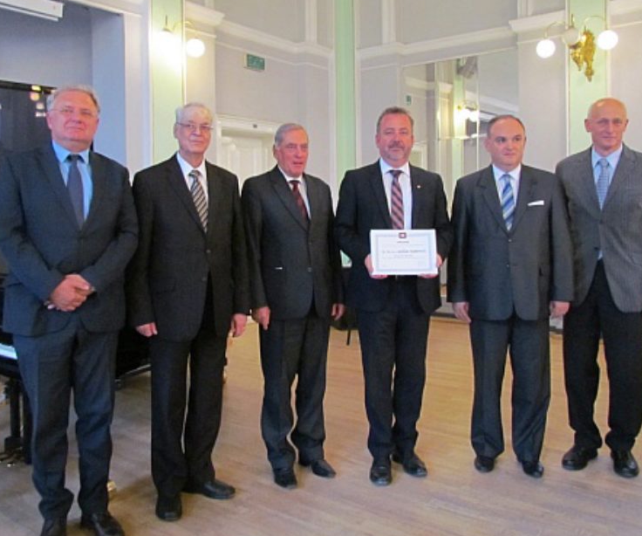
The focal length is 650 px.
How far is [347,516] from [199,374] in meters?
0.81

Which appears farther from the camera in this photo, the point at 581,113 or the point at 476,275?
the point at 581,113

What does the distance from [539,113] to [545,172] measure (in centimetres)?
433

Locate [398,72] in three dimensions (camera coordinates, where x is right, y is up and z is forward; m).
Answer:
(0.92, 2.33, 7.80)

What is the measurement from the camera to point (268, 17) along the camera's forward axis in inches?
293

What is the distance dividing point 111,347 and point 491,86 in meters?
6.57

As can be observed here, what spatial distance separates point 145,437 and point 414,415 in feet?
5.06

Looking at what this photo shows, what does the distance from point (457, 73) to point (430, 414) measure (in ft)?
17.6

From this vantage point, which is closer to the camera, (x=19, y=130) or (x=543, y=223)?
(x=543, y=223)

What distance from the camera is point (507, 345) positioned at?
292cm

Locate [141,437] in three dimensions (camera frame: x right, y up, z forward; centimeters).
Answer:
(-97, -92, 357)

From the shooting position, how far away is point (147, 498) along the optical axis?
2.78 m

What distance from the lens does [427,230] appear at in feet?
8.95

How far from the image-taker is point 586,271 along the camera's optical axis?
2829mm

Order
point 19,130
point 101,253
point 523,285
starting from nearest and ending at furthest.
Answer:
1. point 101,253
2. point 523,285
3. point 19,130

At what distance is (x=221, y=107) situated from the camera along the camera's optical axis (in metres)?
7.03

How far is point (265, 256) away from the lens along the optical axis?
9.04 feet

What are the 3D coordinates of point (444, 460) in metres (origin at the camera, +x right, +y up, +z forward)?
(0.59, -0.92, 3.13)

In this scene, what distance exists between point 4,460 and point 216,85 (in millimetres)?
4758

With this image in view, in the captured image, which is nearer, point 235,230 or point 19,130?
point 235,230

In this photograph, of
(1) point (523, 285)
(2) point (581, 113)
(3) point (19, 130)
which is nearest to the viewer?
(1) point (523, 285)

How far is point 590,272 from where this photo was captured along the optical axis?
9.26 ft

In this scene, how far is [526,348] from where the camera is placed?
2.87 metres
